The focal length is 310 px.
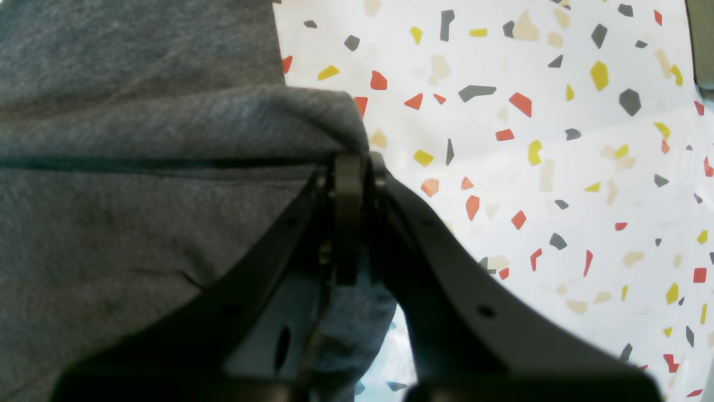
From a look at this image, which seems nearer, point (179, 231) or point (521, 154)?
point (179, 231)

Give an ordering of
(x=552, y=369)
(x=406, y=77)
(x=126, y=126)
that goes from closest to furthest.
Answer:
(x=552, y=369), (x=126, y=126), (x=406, y=77)

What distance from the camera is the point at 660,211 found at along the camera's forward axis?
0.17 m

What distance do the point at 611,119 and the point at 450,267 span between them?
161 millimetres

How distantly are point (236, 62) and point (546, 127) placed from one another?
0.496ft

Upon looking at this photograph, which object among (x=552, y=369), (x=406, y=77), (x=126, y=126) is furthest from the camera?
(x=406, y=77)

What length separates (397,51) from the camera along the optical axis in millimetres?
143

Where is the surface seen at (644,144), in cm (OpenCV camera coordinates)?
(15.8, -3.1, 16.7)

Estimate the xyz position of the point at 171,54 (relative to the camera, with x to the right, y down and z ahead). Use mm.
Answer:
(-70, -55, 114)

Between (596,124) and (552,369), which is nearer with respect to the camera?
(552,369)

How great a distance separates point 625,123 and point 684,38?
6.3 centimetres

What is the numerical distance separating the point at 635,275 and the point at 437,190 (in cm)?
12.8

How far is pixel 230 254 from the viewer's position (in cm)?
12.0

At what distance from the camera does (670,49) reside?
0.547ft

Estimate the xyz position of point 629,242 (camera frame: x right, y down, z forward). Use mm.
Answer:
(151, 23, 168)

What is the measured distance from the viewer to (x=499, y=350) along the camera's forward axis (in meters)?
0.05

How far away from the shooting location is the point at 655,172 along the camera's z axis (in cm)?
16.9

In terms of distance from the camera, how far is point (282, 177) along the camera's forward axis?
12.2 centimetres

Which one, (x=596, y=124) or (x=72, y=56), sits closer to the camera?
(x=72, y=56)

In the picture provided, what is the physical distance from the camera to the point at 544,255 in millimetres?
161

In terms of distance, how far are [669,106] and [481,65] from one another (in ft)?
0.38

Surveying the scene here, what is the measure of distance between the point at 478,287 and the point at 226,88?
4.41 inches

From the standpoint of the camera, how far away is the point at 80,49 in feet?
0.35
